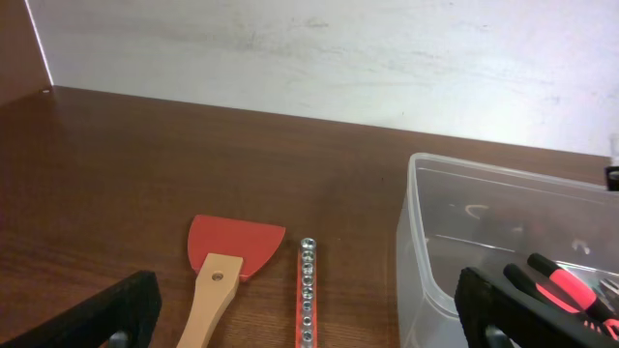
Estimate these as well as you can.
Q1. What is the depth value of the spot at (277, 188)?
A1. Approx. 41.7 cm.

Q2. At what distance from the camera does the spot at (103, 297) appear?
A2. Approx. 7.3 cm.

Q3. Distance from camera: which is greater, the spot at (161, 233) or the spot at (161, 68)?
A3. The spot at (161, 68).

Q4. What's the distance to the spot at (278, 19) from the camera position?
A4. Approx. 53.5 cm.

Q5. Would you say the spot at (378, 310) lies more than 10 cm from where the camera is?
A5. Yes.

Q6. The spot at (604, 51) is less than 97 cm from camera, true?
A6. Yes.

